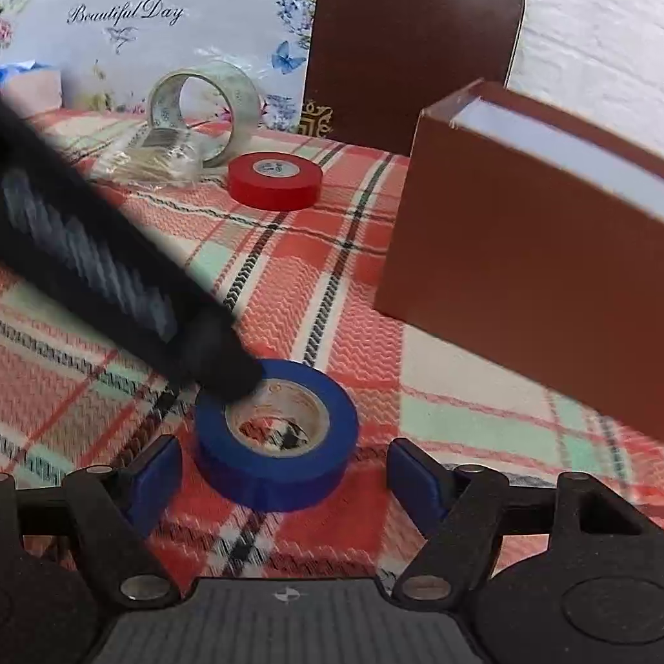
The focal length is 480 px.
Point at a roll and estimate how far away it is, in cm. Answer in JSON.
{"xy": [277, 450], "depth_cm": 15.2}
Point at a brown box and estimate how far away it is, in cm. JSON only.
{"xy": [549, 247], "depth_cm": 18.2}
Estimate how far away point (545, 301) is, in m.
0.196
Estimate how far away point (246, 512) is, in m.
0.147
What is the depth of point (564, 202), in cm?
16.7
